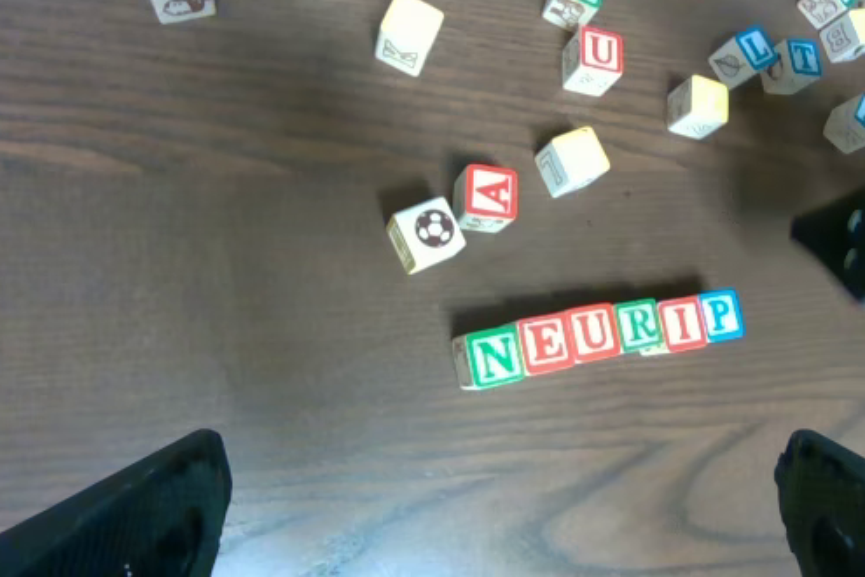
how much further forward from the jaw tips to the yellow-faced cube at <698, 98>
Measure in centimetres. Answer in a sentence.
Depth-wise, along the approach, the yellow-faced cube at <698, 98> lies in front of the fingers by 32.4 cm.
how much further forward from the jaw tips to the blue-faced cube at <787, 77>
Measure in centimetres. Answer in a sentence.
Depth-wise, along the approach, the blue-faced cube at <787, 77> lies in front of the fingers by 37.7 cm.
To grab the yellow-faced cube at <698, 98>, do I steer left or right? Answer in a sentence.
Relative to my fingers, the yellow-faced cube at <698, 98> is on my right.
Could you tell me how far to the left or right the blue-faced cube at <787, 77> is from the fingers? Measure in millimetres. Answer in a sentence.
The lateral move that lines the hand up with the blue-faced cube at <787, 77> is 219 mm to the right.
